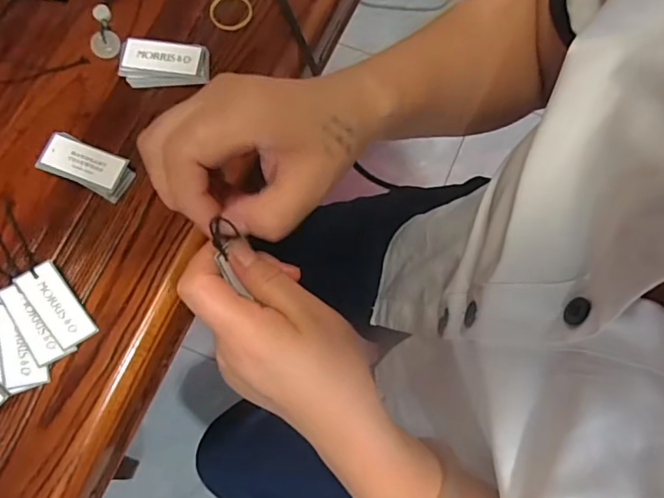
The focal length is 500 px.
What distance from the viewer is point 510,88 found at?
337 mm

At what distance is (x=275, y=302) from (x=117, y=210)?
18.5cm

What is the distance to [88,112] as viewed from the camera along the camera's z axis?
0.392 metres

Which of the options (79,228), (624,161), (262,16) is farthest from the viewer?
(262,16)

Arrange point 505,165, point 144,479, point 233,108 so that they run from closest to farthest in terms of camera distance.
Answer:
1. point 233,108
2. point 505,165
3. point 144,479

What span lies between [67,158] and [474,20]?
287mm

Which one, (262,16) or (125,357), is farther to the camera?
(262,16)

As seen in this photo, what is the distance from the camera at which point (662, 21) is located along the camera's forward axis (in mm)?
223

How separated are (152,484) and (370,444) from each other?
39.12 inches

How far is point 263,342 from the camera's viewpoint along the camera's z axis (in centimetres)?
22.9

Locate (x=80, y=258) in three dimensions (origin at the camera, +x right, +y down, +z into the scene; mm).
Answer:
(-177, 9, 359)

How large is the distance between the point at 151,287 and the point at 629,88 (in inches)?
11.82

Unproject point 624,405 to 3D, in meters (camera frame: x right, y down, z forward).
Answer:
(0.114, 0.061, 0.187)

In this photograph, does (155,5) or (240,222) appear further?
(155,5)

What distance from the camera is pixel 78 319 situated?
0.339m

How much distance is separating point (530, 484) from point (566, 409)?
0.119 ft

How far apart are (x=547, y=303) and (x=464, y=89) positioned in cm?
15.8

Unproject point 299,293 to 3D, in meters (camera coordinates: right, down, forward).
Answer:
(-0.016, 0.024, 0.247)

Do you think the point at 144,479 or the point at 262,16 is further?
the point at 144,479

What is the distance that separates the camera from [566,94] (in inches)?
9.71

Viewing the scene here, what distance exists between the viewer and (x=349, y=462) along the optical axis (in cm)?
24.5

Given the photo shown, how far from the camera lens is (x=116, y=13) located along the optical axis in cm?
42.6

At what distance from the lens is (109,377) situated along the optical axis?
32.7 cm
